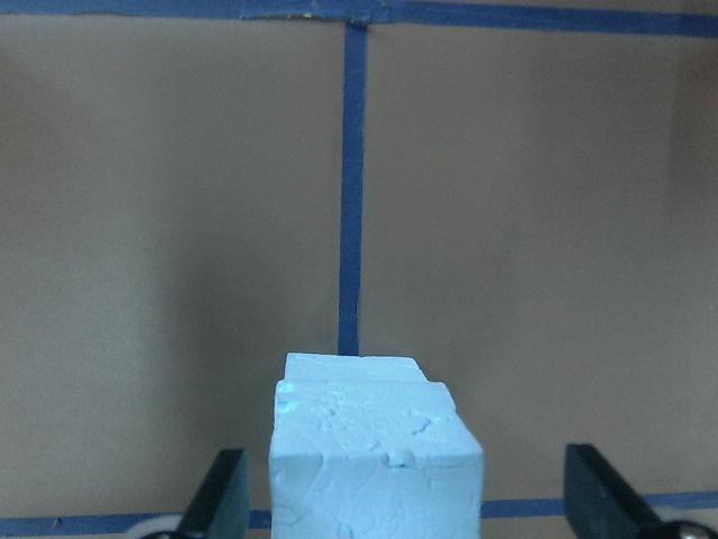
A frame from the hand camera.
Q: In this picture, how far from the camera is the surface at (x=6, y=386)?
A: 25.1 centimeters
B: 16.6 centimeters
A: A
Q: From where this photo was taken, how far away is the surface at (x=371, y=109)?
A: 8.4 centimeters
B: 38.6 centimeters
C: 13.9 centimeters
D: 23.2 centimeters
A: D
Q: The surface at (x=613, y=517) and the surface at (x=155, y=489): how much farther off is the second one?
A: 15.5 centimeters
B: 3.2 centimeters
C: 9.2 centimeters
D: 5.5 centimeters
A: A
